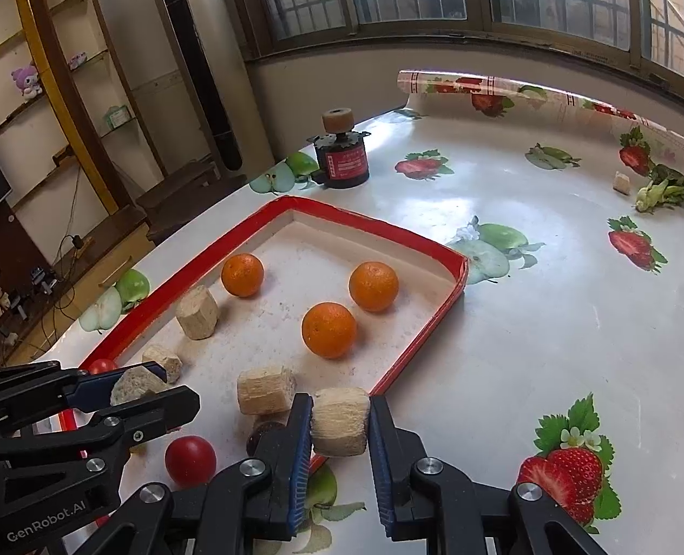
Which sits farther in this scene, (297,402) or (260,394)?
(260,394)

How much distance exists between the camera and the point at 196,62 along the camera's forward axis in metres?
1.378

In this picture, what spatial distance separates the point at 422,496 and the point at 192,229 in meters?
0.351

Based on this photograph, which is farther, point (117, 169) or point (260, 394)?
point (117, 169)

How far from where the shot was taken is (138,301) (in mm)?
295

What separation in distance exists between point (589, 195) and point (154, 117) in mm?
2147

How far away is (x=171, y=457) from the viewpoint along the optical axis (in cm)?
14.9

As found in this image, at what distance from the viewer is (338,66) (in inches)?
56.02

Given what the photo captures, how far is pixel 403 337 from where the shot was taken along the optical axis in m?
0.216

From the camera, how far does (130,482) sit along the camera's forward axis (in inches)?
6.39

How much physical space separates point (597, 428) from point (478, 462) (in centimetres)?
8.2

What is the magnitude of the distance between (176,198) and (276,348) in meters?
1.318

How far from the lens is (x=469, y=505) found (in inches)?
2.27

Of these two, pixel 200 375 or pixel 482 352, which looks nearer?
pixel 482 352

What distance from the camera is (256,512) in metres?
0.060

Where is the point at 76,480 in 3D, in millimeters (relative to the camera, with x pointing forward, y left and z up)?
(60, 78, -56)

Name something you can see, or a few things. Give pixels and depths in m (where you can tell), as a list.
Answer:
- red-rimmed tray [442, 308]: 0.192 m
- green vegetable [662, 192]

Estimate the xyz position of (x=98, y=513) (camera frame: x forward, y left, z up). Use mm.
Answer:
(61, 75, -69)
